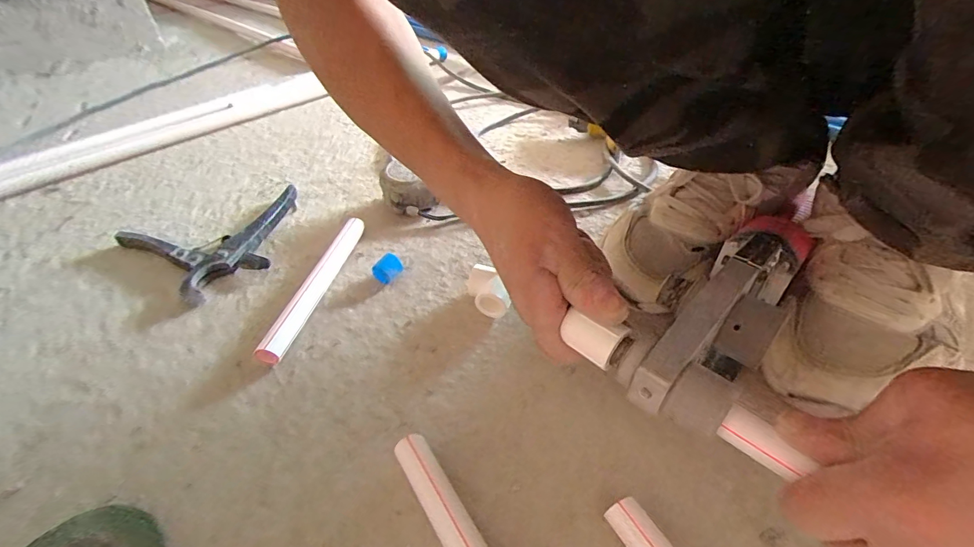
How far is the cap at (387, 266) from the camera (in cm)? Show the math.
Edges: (375, 279), (399, 257)
Physical span ≈ 3.1 cm
Span in the image = sqrt((399 - 375)^2 + (279 - 257)^2) = 33 px
Focal length ≈ 430 px
Distance = focal length * physical span / span in the image = 430 * 3.1 / 33 = 40.4 cm
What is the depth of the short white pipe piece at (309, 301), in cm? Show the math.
Edges: (363, 220), (262, 362)
Physical span ≈ 16.4 cm
Span in the image = sqrt((363 - 262)^2 + (362 - 220)^2) = 174 px
Distance = focal length * physical span / span in the image = 430 * 16.4 / 174 = 40.5 cm
